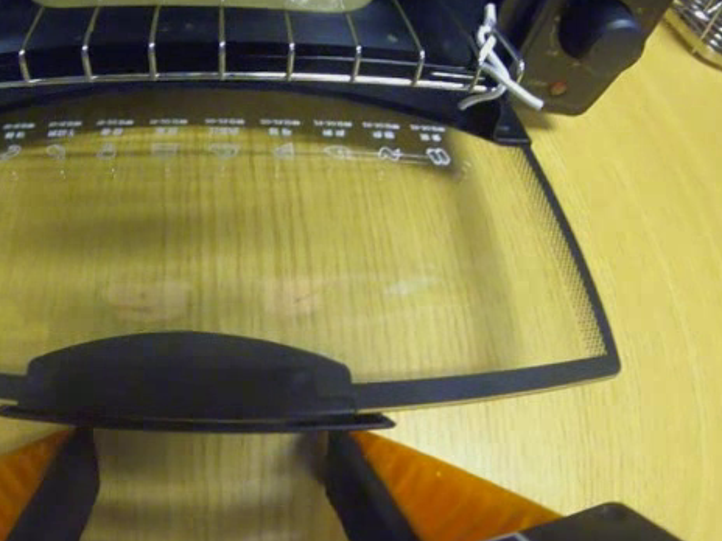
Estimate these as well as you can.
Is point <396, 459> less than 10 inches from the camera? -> Yes
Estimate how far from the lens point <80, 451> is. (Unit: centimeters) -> 11.9 centimeters
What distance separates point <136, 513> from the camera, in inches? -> 5.1 inches
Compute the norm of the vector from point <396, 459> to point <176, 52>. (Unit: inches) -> 6.5 inches
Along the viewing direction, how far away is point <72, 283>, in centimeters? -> 15.7 centimeters
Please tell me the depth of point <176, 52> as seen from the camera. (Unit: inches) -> 6.1 inches
